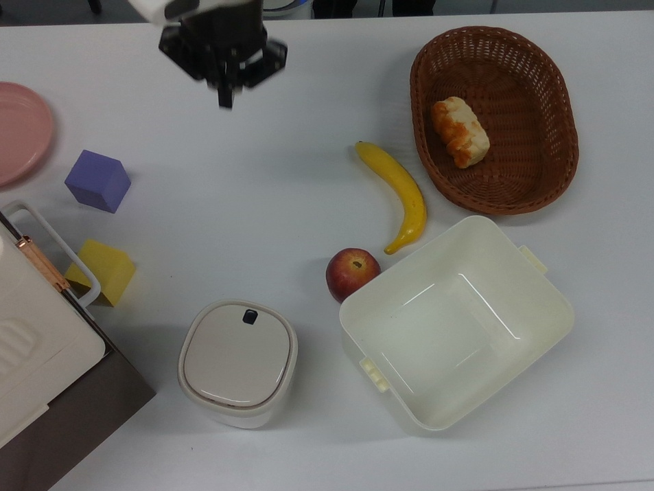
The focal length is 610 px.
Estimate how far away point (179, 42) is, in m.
0.600
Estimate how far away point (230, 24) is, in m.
0.530
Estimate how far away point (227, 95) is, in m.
0.658
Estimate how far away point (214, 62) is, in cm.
60.3
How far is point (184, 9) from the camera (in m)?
0.483
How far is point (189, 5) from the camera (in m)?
0.482
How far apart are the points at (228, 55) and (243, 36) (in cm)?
4.3
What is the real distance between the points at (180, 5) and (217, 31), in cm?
6.3
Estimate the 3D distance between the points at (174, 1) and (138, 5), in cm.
2.8
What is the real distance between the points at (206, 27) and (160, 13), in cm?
6.9
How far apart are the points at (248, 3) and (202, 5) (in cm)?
4.7
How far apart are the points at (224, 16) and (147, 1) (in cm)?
7.6
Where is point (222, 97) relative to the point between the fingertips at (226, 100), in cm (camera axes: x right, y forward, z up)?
-0.1, -2.0, -0.1
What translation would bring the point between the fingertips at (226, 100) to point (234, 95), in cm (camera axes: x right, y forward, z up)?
1.2, -2.1, 0.1
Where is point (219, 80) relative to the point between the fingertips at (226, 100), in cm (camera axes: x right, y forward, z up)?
0.0, -5.0, 0.9
